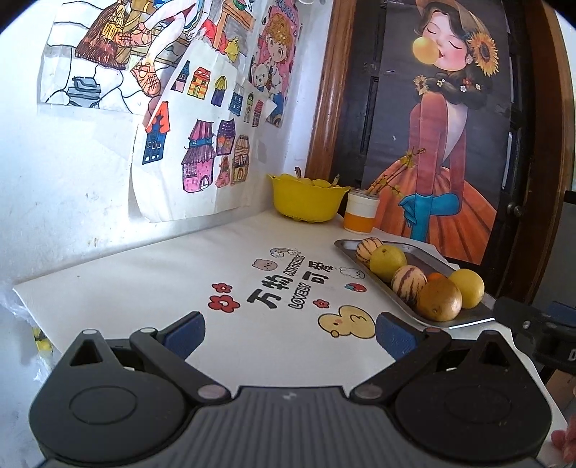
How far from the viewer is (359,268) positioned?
1.367 feet

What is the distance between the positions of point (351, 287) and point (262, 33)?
519 mm

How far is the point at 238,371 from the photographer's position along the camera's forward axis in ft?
0.555

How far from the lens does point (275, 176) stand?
2.418 ft

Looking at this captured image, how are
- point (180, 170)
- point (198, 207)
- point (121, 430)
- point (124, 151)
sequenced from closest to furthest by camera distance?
point (121, 430), point (124, 151), point (180, 170), point (198, 207)

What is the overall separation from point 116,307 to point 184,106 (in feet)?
0.879

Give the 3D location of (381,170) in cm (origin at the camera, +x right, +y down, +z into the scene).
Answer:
(34.1, -29.5, 92.6)

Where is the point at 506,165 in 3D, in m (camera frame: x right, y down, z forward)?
(0.885, -0.344, 0.781)

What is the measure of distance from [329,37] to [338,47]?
0.051 m

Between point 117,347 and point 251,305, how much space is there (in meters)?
0.183

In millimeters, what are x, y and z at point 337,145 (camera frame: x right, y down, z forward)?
(177, -392, 940)

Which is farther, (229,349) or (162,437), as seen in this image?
(229,349)

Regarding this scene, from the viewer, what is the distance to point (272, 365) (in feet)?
0.598

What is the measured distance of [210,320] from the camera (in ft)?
0.713

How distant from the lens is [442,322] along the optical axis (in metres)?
0.254

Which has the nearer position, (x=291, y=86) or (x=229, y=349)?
(x=229, y=349)

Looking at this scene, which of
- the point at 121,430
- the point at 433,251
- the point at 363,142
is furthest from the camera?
the point at 363,142

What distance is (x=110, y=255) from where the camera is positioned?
0.830 feet

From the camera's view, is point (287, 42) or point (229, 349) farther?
point (287, 42)

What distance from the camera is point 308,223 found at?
0.658 metres

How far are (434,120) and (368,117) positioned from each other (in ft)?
0.863

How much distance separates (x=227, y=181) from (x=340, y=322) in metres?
0.325

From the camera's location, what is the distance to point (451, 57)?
0.713 meters
